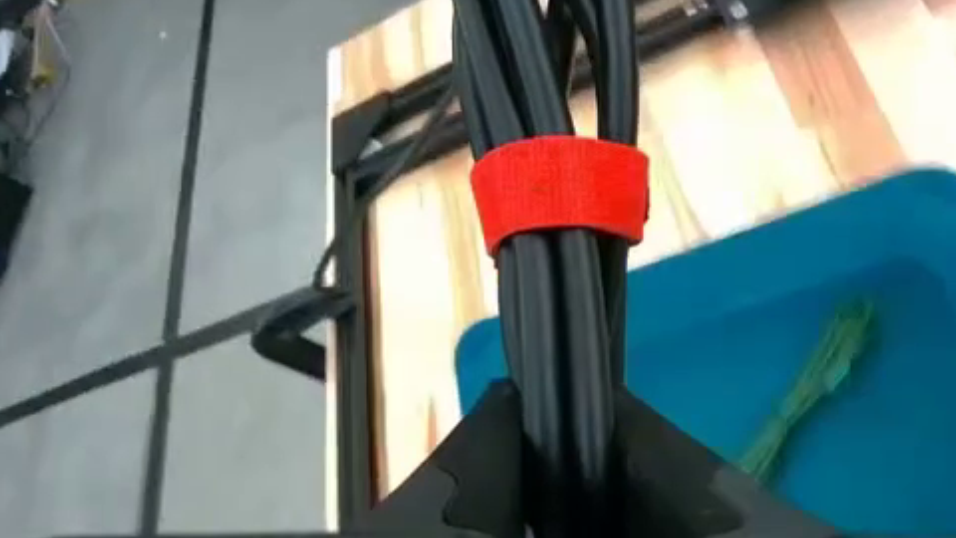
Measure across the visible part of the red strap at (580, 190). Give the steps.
Actual size ≈ 2.5 cm
Endpoints: (474, 199), (648, 185)
Size in the image = sqrt((648 - 474)^2 + (199 - 185)^2) = 175 px
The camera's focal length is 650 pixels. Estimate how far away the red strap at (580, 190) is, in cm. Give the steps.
Distance from the camera = focal length * actual size / size in the image = 650 * 2.5 / 175 = 9.3 cm
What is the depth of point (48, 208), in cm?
269.3
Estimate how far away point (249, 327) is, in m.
1.82
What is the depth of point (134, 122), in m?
2.60
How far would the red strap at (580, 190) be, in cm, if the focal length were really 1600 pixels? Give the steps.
Distance from the camera = focal length * actual size / size in the image = 1600 * 2.5 / 175 = 22.9 cm
